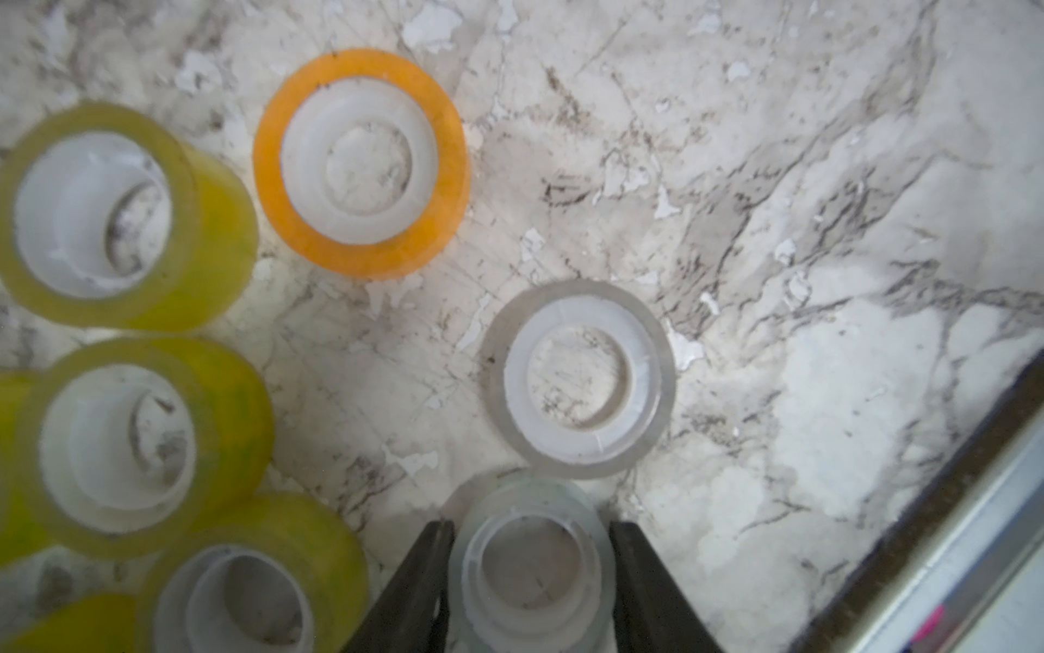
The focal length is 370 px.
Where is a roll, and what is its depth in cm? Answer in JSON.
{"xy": [147, 429], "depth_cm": 9.2}
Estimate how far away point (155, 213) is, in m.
0.093
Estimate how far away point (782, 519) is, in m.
0.100
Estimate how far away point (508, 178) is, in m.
0.101
